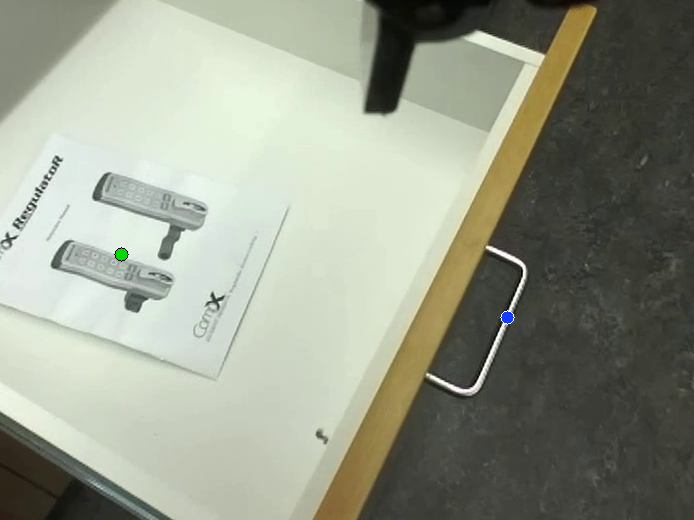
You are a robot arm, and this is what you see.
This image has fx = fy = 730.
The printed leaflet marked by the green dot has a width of 19.6 cm.
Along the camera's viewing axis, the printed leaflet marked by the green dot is 52.2 cm out.
